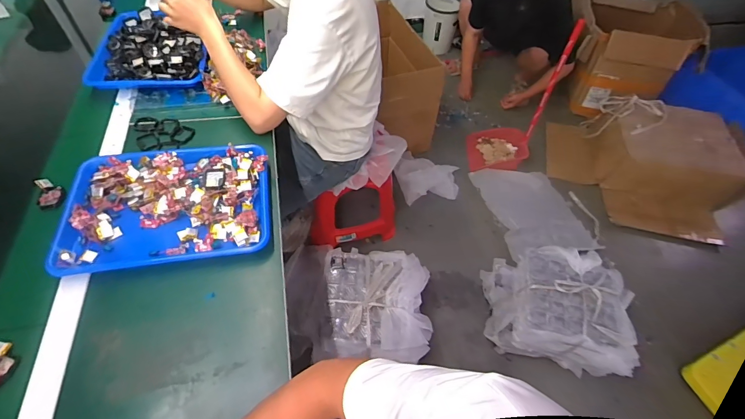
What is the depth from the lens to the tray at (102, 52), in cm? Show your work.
Edges: (87, 64), (206, 64)
Physical size across the line of sight ≈ 29.5 cm
Size in pixels = 206 − 87 = 119 px
Focal length ≈ 360 px
Depth = focal length × physical size / size in pixels = 360 × 29.5 / 119 = 89.2 cm
